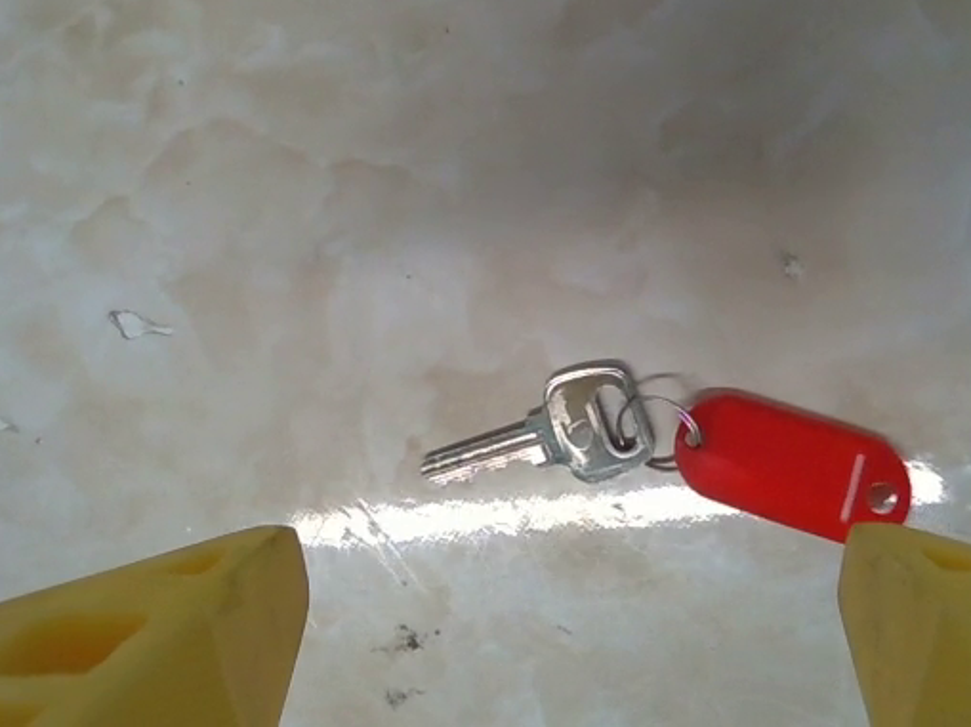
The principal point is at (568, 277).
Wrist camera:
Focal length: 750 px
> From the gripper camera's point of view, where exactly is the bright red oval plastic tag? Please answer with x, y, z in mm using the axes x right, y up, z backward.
(46, -39, -152)
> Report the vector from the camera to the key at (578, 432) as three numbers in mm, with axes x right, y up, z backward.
(2, -34, -164)
